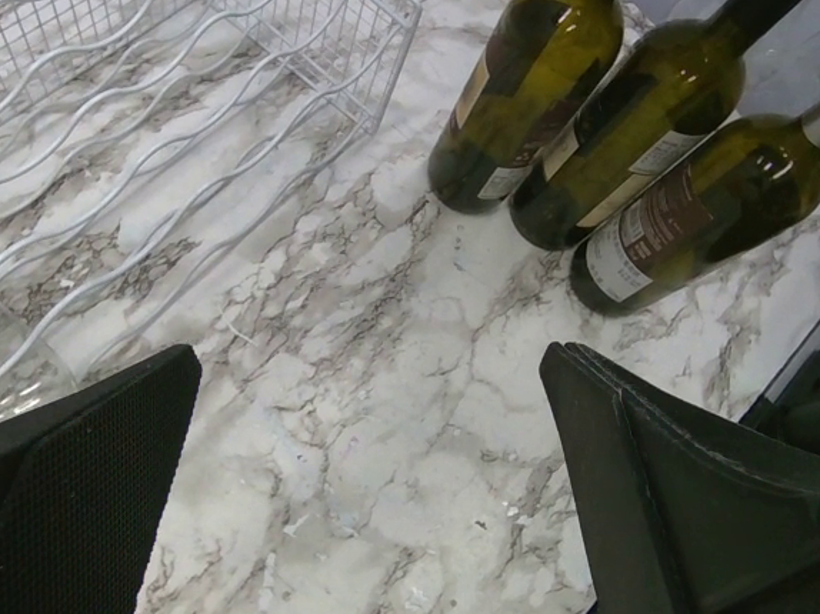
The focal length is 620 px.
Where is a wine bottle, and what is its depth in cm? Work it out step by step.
Location: (663, 103)
Edge pixels: (636, 47), (716, 128)
Size in pixels = √((716 - 636)² + (128 - 47)²) = 114 px
Physical size ≈ 6.9 cm
Depth = focal length × physical size / size in pixels = 620 × 6.9 / 114 = 37.5 cm
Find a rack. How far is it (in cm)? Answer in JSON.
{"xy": [25, 60], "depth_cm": 47.2}
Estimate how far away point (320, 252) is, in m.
0.476
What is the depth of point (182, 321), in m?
0.428
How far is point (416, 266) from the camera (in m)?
0.493
